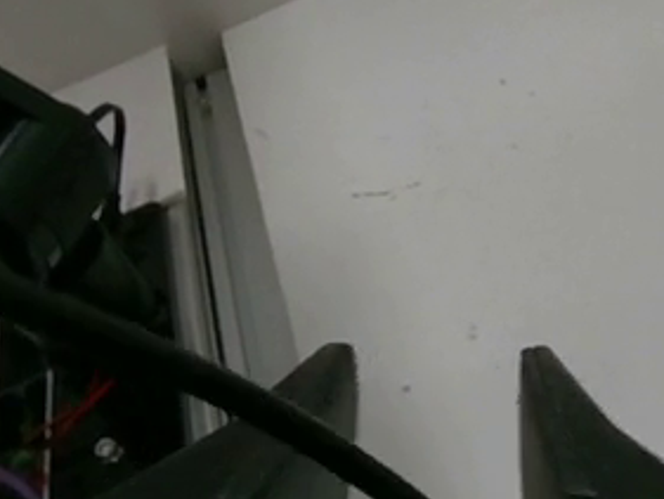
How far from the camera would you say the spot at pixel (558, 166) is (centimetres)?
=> 48
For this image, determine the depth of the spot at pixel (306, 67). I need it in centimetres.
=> 65
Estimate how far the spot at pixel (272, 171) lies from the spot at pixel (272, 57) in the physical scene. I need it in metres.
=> 0.13
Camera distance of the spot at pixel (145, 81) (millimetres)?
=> 704
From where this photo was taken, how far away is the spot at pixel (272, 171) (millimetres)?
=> 579
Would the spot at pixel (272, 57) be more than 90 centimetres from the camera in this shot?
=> No.
